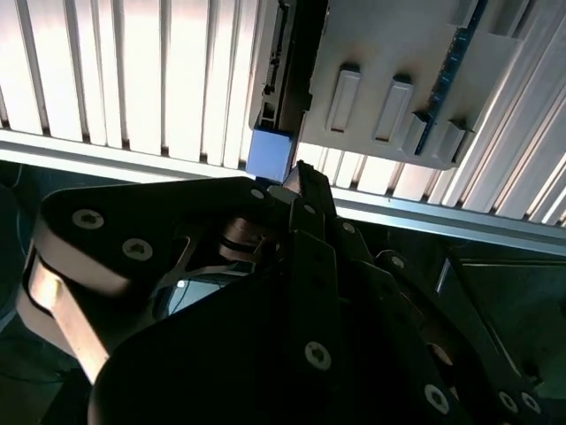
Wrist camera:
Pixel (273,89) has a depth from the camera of 17.0 centimetres.
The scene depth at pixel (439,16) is 27.6 centimetres.
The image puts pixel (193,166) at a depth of 36.4 centimetres.
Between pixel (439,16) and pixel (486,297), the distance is 139.6 centimetres.
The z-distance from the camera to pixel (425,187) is 36.6 centimetres.
